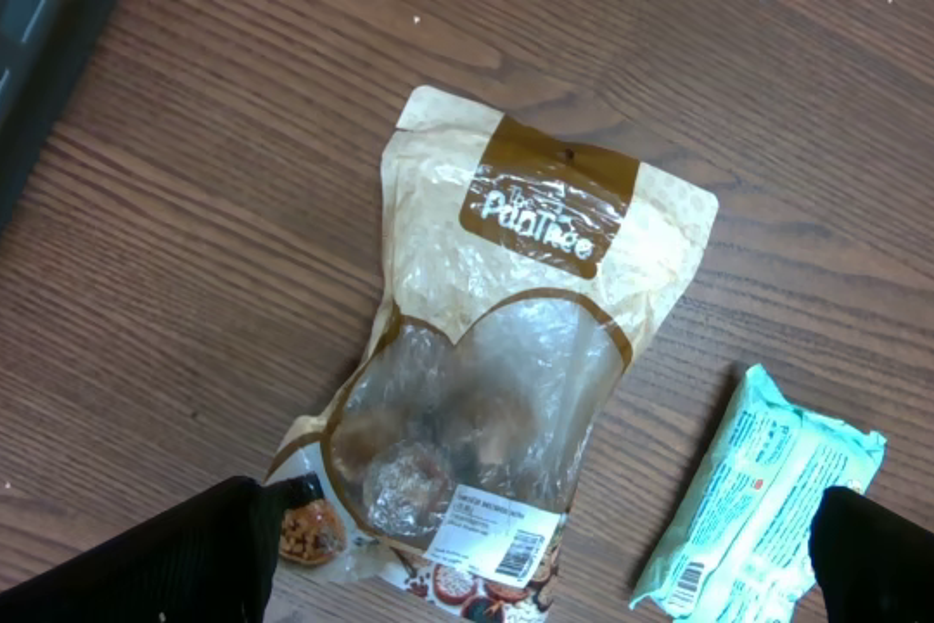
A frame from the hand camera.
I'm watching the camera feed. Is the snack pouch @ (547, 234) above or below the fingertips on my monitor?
above

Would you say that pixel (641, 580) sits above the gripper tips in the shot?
no

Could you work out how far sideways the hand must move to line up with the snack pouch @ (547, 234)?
right by 4 mm

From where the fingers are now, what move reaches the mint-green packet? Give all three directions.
right by 89 mm / down by 154 mm / forward by 111 mm

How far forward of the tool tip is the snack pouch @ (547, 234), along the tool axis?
roughly 171 mm

